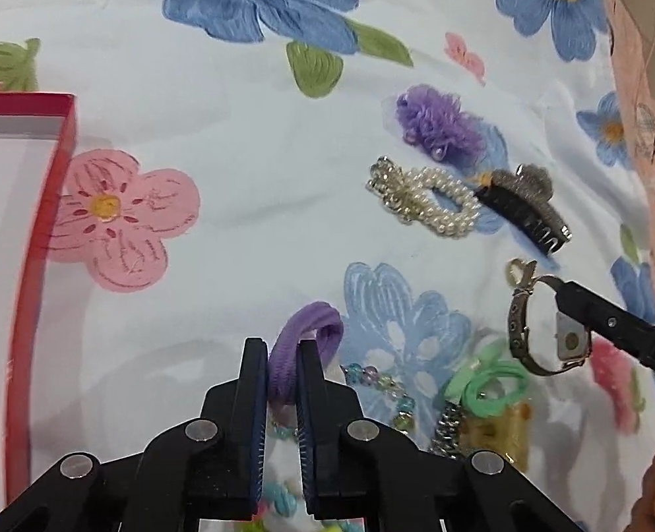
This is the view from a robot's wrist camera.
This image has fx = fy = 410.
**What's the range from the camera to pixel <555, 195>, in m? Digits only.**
0.405

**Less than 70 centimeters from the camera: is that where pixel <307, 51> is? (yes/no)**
yes

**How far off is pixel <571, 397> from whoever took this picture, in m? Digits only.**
0.248

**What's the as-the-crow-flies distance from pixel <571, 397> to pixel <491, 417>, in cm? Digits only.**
11.3

